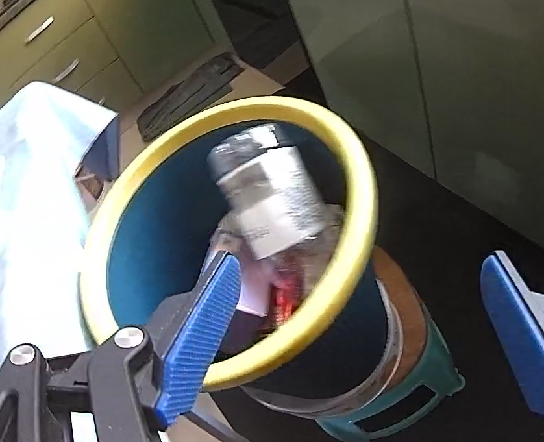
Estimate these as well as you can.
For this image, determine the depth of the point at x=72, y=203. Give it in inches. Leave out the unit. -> 14.1
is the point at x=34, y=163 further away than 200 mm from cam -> Yes
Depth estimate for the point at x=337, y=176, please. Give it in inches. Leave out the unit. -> 11.0
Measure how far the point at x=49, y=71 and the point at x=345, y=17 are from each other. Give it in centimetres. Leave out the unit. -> 129.5
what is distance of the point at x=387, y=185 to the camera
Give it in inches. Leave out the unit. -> 39.4
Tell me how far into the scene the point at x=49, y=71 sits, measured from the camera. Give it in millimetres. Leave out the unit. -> 1384
